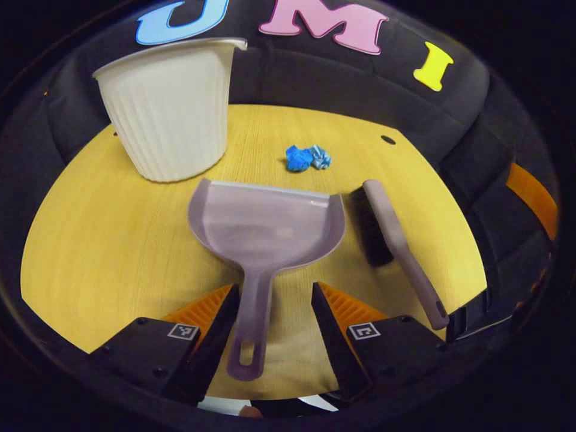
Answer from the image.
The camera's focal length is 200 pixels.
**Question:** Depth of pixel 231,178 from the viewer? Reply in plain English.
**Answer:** Its depth is about 297 millimetres.

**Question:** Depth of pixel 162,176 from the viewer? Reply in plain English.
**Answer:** Its depth is about 242 millimetres.

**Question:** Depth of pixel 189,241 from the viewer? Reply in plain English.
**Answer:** Its depth is about 215 millimetres.

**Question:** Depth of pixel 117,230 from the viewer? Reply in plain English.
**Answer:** Its depth is about 199 millimetres.

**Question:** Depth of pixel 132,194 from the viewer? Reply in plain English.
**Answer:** Its depth is about 241 millimetres.

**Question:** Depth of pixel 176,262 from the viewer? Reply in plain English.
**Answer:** Its depth is about 195 millimetres.

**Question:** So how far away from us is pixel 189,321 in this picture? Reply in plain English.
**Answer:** I'd estimate 82 millimetres.

